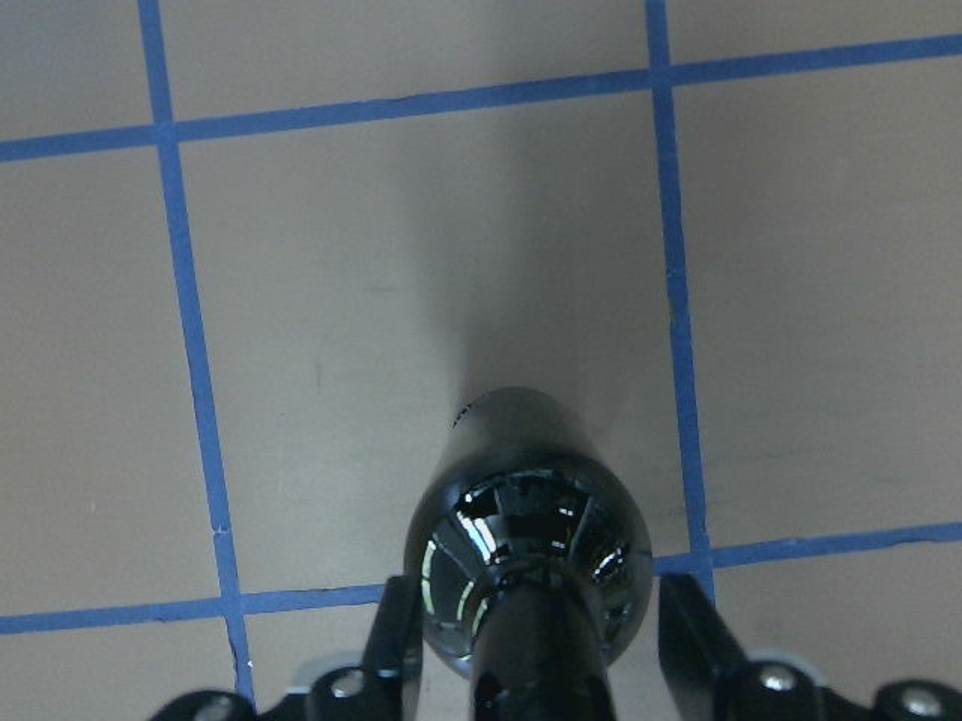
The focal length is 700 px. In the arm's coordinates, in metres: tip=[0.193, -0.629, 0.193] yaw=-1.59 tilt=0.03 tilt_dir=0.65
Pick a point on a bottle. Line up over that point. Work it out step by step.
Bottle: pixel (525, 555)
Spot straight below the gripper: (538, 612)
Offset right in the picture ≈ -0.002 m
Offset up in the picture ≈ 0.005 m
Picture right, in the arm's axes = (cos(yaw), sin(yaw)) = (cos(-1.59), sin(-1.59)) = (-0.019, -1.000)
Picture up, in the arm's axes = (-sin(yaw), cos(yaw)) = (1.000, -0.019)
Move = offset right * picture right + offset up * picture up = -0.002 * (-0.019, -1.000) + 0.005 * (1.000, -0.019) = (0.005, 0.002) m
Target = tip + move = (0.193, -0.629) + (0.005, 0.002) = (0.198, -0.627) m
Distance to move = sqrt(0.005^2 + 0.002^2) = 0.005 m
Lined up before moving (within 0.02 m)? 0.005 < 0.02, so yes
